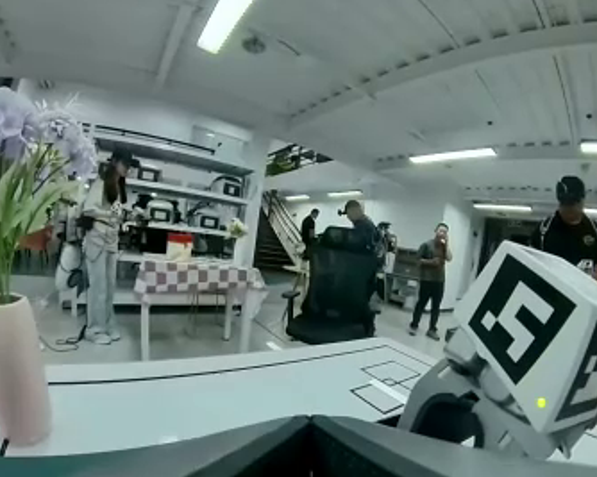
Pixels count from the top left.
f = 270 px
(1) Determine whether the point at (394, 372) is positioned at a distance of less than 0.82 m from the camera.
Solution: yes
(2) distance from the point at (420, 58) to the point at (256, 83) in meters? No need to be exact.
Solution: 2.0 m
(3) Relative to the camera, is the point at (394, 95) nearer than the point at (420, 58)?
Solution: no
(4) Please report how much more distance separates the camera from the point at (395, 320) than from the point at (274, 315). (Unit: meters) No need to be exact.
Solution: 0.6 m
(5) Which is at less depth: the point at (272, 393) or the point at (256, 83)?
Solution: the point at (272, 393)
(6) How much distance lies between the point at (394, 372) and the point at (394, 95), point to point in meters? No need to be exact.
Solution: 3.4 m
